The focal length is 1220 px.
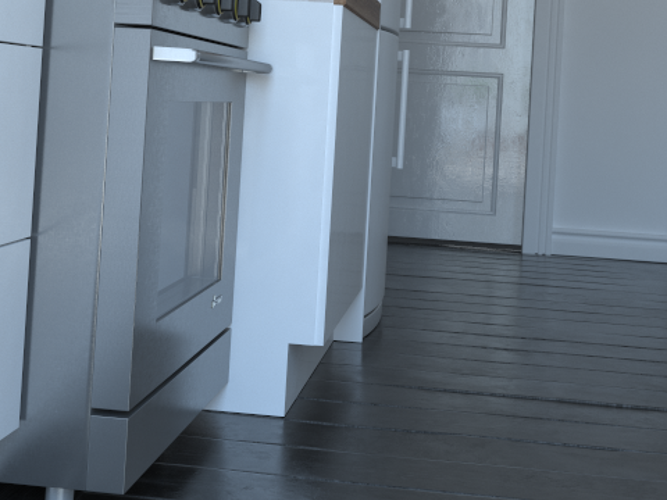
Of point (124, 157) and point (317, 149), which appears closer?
point (124, 157)

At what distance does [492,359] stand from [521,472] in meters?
0.93

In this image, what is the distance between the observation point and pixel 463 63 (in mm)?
5367

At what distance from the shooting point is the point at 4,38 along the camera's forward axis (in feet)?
5.08

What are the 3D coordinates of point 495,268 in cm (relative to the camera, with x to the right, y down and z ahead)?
(63, 7, 479)

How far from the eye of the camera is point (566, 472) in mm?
2195

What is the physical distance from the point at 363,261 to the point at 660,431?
926 mm

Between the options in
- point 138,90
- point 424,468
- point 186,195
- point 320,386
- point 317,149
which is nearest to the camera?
point 138,90

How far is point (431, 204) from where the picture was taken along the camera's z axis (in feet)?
17.9

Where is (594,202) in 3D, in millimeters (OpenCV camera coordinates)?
(1126, -210, 5316)

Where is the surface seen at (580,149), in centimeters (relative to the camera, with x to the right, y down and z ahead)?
(107, -44, 530)

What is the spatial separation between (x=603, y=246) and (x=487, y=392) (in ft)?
8.94

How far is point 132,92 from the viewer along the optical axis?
1.69 m

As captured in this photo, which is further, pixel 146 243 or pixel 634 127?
pixel 634 127

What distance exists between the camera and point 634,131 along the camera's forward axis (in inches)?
207

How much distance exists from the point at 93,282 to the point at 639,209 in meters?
3.94

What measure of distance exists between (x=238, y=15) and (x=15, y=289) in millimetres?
706

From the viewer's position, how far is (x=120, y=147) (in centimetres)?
170

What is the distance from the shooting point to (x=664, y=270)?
200 inches

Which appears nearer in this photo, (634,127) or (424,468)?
(424,468)

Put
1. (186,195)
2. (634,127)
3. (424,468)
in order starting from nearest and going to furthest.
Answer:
(186,195) < (424,468) < (634,127)

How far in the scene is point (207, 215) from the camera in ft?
7.07

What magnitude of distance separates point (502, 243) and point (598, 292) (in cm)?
113
